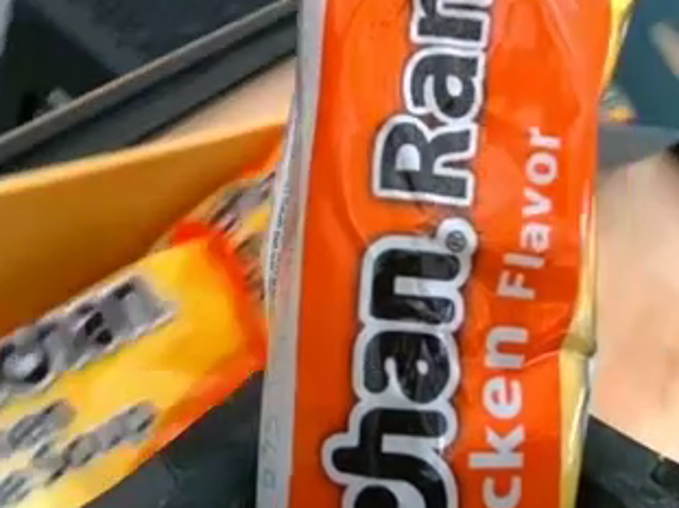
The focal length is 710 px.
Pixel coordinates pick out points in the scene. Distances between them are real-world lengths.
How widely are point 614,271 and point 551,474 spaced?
369 millimetres

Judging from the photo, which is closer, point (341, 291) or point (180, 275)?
point (341, 291)

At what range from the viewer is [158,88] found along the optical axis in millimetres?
266

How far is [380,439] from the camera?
54 mm

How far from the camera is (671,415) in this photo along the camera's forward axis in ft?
1.182

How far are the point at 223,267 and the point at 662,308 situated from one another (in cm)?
31.8

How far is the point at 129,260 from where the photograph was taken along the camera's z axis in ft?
0.593

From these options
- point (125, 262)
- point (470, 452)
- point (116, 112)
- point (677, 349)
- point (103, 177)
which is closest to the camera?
point (470, 452)

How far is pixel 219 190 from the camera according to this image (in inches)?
7.28

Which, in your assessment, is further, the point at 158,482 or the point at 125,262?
the point at 125,262

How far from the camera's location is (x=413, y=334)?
55mm

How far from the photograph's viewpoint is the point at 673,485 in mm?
67

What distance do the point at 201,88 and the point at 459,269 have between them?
0.794 ft

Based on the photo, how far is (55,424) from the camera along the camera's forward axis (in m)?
0.151

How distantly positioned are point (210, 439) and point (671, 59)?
482 millimetres

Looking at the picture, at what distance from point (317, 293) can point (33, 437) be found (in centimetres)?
11.9

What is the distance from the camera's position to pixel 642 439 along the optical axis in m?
0.339

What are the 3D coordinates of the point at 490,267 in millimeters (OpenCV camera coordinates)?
(12, 1, 56)

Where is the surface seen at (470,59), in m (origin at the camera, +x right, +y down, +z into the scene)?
(0.010, -0.016, 0.058)

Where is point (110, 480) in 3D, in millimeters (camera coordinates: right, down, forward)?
(-50, 49, 150)

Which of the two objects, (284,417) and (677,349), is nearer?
(284,417)

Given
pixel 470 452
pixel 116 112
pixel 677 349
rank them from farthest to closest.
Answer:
pixel 677 349
pixel 116 112
pixel 470 452
